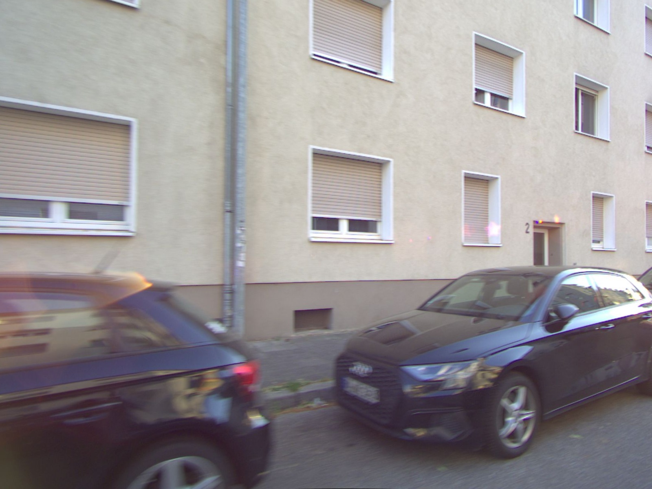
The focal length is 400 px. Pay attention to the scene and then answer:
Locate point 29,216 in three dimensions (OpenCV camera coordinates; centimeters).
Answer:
(-394, -35, 558)

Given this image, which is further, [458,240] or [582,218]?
[582,218]

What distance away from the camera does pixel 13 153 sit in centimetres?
541

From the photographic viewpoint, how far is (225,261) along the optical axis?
6192 millimetres

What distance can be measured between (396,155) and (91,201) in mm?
5238

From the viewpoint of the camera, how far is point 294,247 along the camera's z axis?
6.84 metres

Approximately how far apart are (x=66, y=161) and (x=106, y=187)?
56 centimetres

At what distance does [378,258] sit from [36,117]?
5.60m

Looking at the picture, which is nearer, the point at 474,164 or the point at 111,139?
the point at 111,139

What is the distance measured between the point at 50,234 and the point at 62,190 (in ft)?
2.32

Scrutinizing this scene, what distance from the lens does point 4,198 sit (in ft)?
17.5

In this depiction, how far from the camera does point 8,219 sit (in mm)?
5435

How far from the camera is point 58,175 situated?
18.3 feet

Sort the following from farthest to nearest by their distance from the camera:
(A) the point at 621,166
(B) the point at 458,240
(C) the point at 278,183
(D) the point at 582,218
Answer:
(A) the point at 621,166
(D) the point at 582,218
(B) the point at 458,240
(C) the point at 278,183

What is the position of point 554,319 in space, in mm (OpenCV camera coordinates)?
(1995, 625, 3382)

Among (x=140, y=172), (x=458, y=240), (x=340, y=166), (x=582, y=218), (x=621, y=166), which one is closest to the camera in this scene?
(x=140, y=172)

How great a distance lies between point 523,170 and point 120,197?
8808 millimetres

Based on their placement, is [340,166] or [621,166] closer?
[340,166]

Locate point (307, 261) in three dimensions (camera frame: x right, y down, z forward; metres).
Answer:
(-0.31, 0.28, 6.97)

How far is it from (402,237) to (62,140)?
5693 mm

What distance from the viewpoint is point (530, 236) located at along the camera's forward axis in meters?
9.90

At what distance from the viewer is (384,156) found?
305 inches

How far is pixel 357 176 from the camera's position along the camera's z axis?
7850 millimetres
